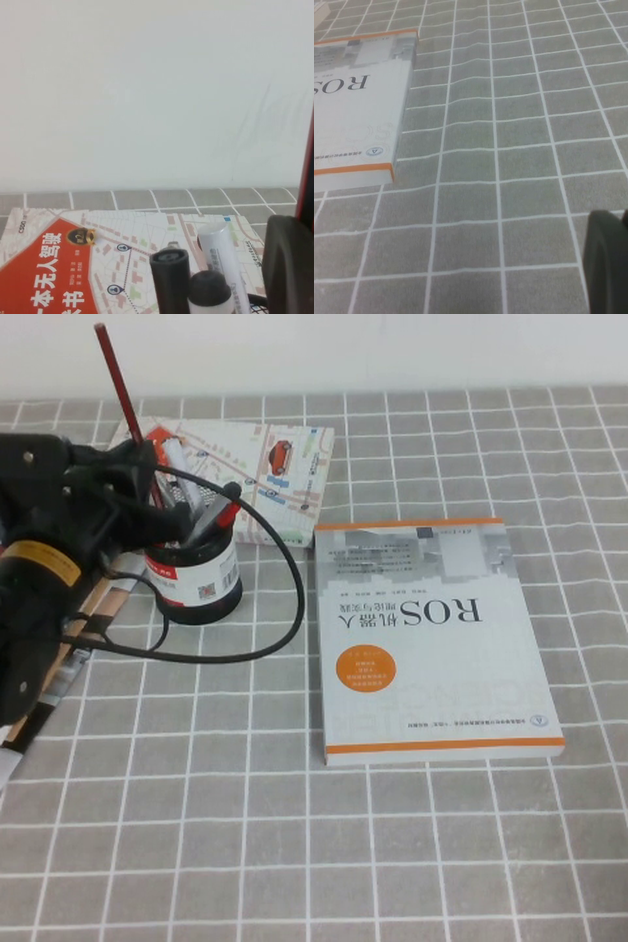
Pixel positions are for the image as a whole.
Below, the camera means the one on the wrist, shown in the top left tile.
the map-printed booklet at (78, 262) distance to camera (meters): 0.35
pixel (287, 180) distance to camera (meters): 0.55
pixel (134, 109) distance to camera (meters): 0.43
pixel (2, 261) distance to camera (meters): 0.34
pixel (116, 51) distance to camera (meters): 0.40
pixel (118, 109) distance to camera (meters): 0.43
